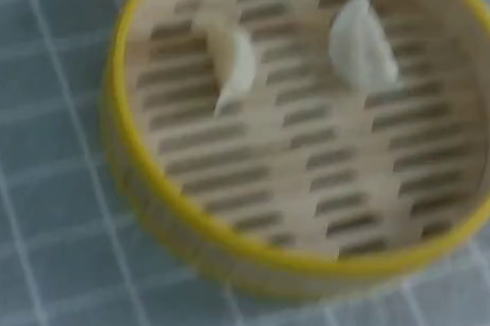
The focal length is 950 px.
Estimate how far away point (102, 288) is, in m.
0.485
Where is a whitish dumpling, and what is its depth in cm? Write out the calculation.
Position in the image: (358, 43)
Edges: (342, 8), (376, 92)
Size in pixels = √((376 - 342)² + (92 - 8)²) = 91 px
True size ≈ 5.0 cm
Distance from the camera = focal length · true size / size in pixels = 950 · 5.0 / 91 = 52.2 cm
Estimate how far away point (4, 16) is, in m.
0.530
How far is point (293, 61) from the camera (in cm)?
53.0
